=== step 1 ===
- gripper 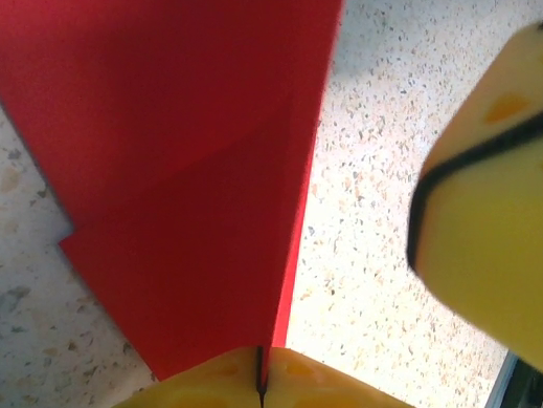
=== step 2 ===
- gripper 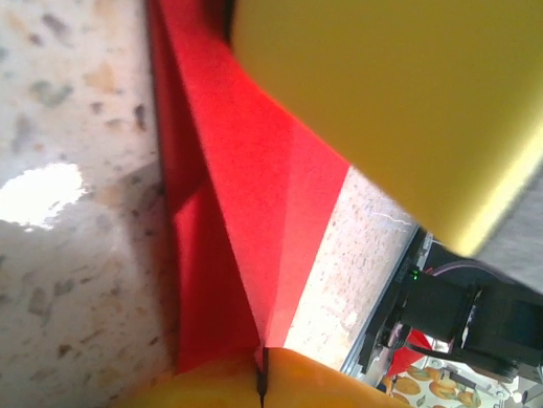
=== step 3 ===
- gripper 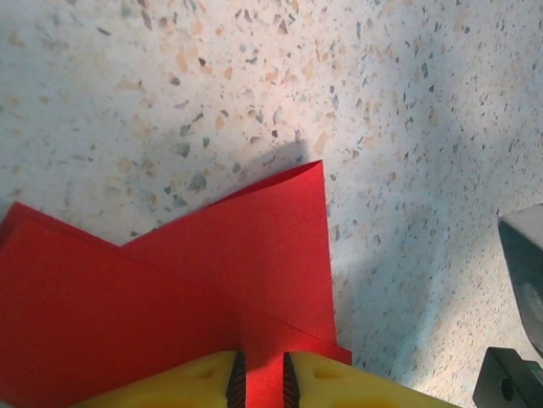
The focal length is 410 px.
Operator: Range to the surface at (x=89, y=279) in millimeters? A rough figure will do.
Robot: roughly 62 mm
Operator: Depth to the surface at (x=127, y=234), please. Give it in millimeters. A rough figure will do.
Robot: roughly 67 mm
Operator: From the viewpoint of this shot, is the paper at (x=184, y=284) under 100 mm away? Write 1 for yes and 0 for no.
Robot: 1
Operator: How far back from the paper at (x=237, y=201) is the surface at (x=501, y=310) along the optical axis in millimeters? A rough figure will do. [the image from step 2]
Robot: roughly 306 mm
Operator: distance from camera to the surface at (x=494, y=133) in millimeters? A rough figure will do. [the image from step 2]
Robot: roughly 41 mm
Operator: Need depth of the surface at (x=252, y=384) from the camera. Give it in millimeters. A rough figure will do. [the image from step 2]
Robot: roughly 71 mm
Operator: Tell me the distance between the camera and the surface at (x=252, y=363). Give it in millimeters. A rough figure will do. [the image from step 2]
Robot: roughly 80 mm
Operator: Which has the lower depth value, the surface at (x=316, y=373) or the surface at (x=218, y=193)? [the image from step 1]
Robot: the surface at (x=316, y=373)
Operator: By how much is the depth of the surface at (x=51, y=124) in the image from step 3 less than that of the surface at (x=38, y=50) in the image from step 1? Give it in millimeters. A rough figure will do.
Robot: 21 mm
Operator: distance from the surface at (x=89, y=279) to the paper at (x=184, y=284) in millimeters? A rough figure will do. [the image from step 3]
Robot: roughly 18 mm
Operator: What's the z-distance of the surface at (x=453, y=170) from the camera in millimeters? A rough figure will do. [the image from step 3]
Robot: roughly 155 mm
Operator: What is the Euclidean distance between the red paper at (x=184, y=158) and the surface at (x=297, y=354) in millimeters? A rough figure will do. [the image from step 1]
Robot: roughly 54 mm
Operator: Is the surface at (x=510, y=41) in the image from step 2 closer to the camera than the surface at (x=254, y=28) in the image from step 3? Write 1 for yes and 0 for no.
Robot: 1
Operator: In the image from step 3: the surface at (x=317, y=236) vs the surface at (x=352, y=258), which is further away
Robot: the surface at (x=352, y=258)
